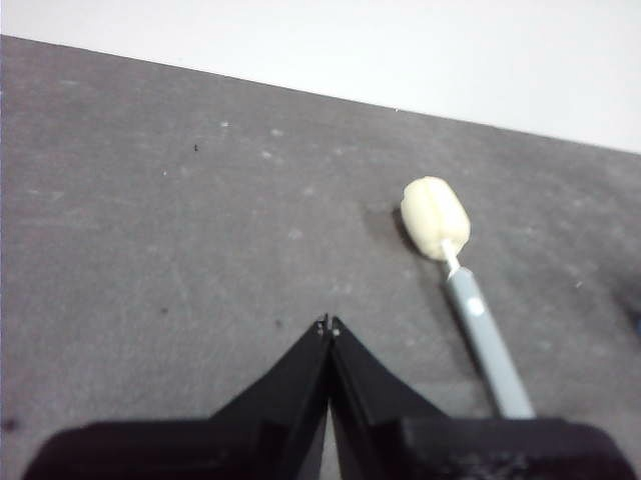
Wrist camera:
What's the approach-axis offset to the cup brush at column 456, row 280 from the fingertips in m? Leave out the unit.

0.210

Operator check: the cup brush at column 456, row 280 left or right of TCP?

right

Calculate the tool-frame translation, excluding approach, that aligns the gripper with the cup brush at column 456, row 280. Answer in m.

right: 0.101, down: 0.083

